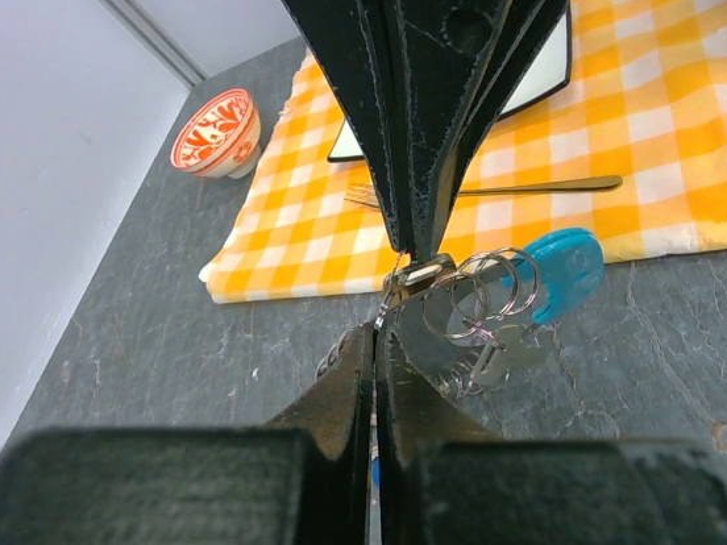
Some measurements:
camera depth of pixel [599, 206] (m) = 0.316
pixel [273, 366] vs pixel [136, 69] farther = pixel [136, 69]
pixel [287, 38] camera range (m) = 0.777
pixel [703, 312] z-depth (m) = 0.258
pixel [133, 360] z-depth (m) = 0.519
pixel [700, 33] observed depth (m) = 0.335
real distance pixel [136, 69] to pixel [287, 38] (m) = 0.238
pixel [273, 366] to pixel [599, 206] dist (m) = 0.263
